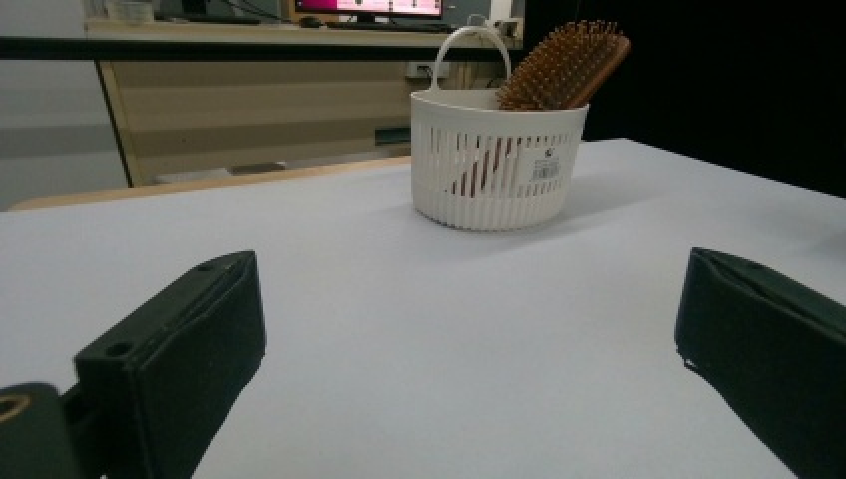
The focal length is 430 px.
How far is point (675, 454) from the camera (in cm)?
18.1
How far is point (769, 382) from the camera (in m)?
0.070
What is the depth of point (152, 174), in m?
1.298
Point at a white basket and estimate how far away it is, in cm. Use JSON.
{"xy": [491, 154], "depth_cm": 33.1}
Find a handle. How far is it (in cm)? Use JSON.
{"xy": [465, 30], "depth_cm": 39.0}
